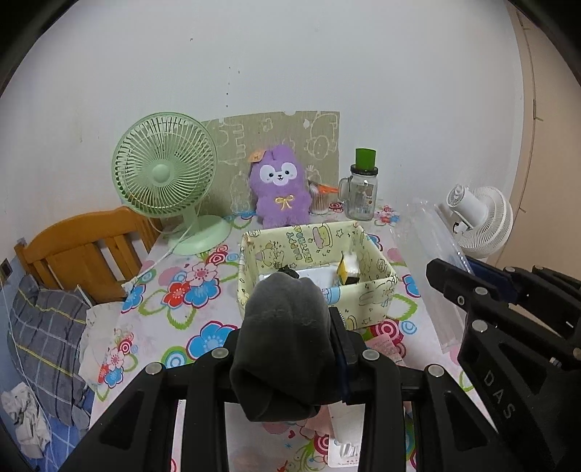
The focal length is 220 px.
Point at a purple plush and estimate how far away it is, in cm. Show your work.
Location: (277, 179)
Endpoints: (254, 193), (304, 181)
Size in pixels = √((304 - 254)² + (193 - 181)²) = 51 px
Real size ≈ 12.9 cm
Distance = focal length × real size / size in pixels = 220 × 12.9 / 51 = 55.6 cm
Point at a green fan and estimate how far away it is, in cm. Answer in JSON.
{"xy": [164, 164], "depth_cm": 32.7}
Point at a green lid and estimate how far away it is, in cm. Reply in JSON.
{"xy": [364, 156], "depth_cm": 49.2}
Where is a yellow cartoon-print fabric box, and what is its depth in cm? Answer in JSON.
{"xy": [305, 246], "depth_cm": 38.5}
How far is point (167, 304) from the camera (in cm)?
36.5
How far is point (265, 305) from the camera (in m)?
0.081
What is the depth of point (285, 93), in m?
0.480
